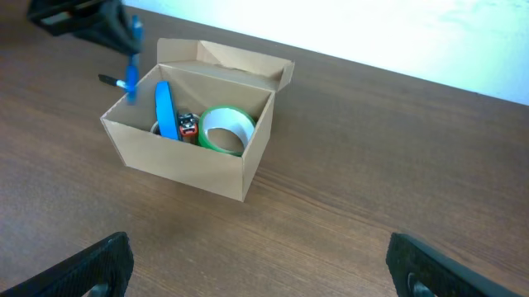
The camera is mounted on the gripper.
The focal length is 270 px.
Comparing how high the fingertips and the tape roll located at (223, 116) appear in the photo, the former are lower.
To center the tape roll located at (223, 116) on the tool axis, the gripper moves 2.4 in to the left and 2.3 in down.
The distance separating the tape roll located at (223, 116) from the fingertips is 13.3 in.
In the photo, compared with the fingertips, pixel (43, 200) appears higher.
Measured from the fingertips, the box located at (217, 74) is 14.9 in away.
